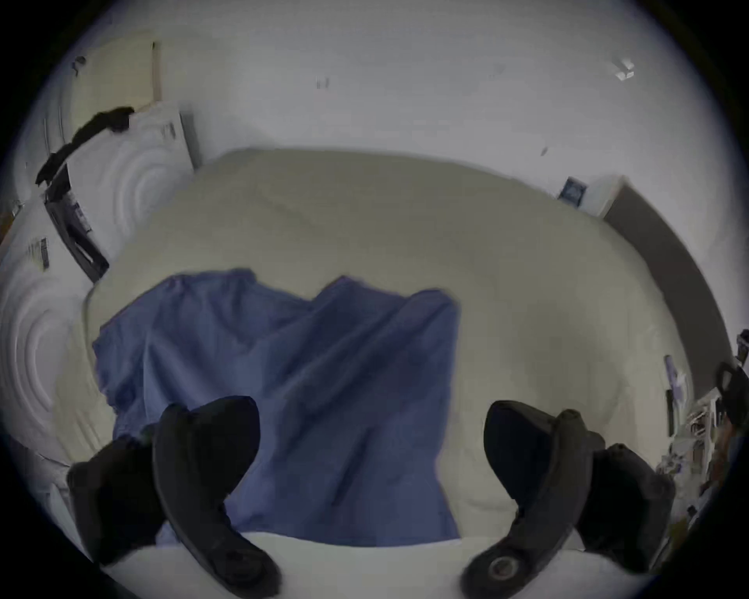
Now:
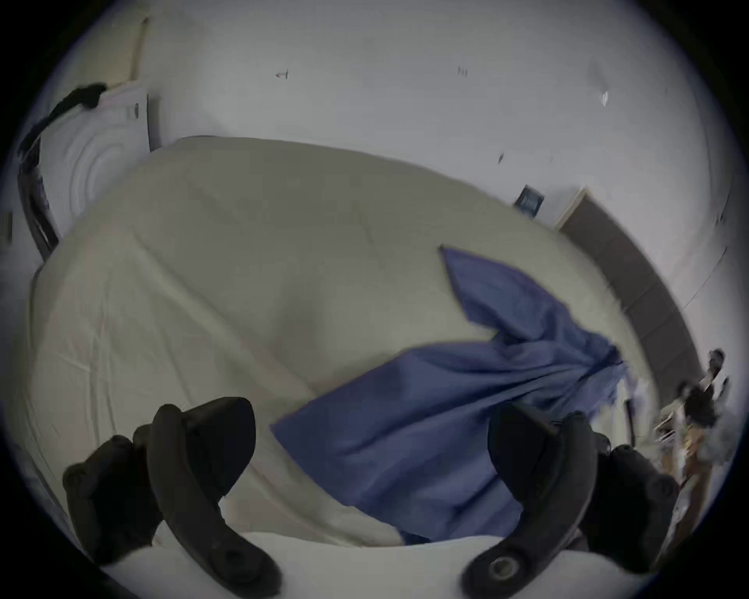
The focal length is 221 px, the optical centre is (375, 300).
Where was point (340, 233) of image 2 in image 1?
[438, 246]
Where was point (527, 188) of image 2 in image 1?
[570, 180]
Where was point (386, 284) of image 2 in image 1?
[488, 293]
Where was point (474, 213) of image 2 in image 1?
[532, 213]
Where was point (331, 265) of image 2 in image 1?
[442, 279]
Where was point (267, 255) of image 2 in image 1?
[384, 272]
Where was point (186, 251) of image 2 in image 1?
[295, 272]
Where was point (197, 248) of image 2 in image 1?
[307, 268]
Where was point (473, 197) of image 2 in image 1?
[525, 195]
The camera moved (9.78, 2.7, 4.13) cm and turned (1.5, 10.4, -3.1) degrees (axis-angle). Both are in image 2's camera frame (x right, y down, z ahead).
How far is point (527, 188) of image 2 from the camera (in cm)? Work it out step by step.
Same point in image 1: (570, 180)
Lens distortion: too large to triangulate
Estimated depth ≈ 87.2 cm
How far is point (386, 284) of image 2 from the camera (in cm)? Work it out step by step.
Same point in image 1: (488, 293)
Lens distortion: too large to triangulate
Estimated depth ≈ 29.0 cm
